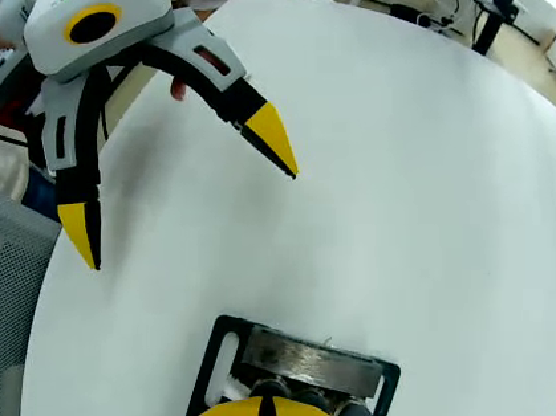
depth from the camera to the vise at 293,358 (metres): 0.136
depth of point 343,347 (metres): 0.177
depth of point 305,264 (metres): 0.203
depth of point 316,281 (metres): 0.198
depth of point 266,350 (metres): 0.138
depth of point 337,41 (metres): 0.330
